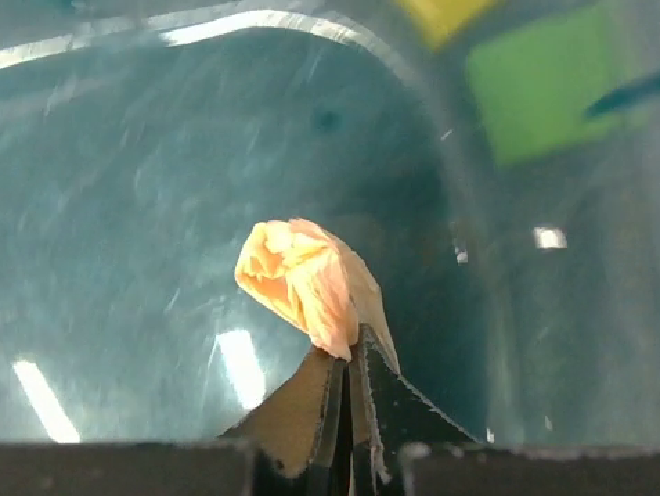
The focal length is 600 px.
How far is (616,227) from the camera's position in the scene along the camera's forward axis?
0.478 ft

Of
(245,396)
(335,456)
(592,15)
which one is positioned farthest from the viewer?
(245,396)

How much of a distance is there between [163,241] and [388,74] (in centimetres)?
7.6

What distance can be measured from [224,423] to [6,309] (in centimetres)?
7.4

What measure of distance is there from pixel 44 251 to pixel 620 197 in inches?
6.23

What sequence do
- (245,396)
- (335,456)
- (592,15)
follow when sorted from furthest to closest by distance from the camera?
1. (245,396)
2. (592,15)
3. (335,456)

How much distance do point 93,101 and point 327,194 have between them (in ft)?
0.233

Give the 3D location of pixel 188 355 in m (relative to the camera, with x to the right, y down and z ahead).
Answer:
(-0.040, 0.030, 0.170)

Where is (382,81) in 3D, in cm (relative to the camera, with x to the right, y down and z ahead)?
(1.4, -4.3, 15.4)

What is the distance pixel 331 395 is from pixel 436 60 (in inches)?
3.70

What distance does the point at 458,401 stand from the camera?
156 millimetres

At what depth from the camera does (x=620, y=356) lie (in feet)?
0.484

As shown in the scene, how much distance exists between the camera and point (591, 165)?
146mm

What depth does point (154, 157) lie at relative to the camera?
16.8cm

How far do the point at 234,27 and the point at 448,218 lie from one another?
0.076m

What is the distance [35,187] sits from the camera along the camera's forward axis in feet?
0.575

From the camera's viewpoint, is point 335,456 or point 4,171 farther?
point 4,171

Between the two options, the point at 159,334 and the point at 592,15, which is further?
the point at 159,334

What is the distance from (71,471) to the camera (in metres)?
0.033

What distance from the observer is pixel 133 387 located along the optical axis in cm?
17.4

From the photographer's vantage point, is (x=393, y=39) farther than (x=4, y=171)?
No

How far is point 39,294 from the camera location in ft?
0.583

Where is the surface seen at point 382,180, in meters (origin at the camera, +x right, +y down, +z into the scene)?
(0.014, -0.017, 0.156)
